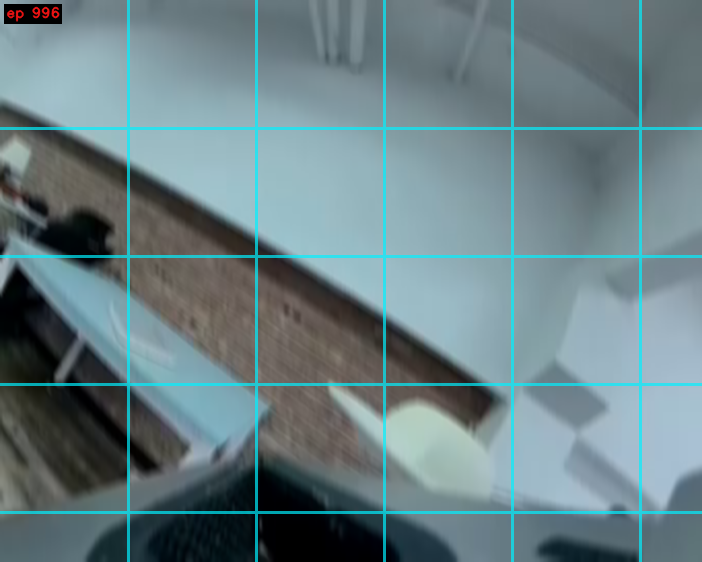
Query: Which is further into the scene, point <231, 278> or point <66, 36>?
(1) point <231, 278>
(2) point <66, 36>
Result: (2)
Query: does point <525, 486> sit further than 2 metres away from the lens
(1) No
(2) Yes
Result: (1)
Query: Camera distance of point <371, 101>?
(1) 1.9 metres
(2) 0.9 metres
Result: (1)
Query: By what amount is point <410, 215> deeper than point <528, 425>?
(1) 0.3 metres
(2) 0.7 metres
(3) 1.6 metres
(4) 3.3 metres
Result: (1)
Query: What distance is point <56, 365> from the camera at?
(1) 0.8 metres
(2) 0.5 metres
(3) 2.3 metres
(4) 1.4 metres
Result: (4)
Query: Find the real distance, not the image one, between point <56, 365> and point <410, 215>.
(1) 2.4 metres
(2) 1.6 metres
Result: (1)
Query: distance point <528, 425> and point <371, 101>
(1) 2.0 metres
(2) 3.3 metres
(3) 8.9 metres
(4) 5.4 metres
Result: (1)
